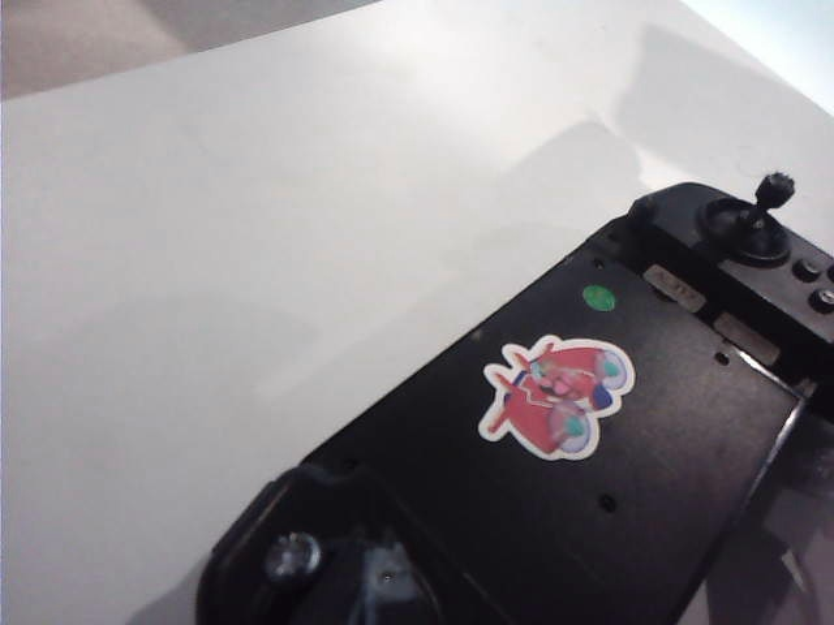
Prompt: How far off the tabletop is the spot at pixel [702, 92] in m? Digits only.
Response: 0.000

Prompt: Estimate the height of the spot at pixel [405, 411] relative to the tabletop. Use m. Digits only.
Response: 0.026

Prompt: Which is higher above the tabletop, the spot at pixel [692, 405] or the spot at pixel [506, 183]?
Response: spot at pixel [692, 405]

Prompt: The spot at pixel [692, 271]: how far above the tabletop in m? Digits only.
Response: 0.032

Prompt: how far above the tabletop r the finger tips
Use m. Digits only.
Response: 0.057

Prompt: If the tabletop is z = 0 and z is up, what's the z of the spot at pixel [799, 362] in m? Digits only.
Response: 0.032

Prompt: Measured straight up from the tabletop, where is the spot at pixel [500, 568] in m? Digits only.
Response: 0.029

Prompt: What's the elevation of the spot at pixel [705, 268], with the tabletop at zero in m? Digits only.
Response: 0.035

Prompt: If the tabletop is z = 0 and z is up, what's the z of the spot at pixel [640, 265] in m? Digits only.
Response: 0.027

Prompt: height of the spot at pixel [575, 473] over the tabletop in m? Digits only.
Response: 0.028

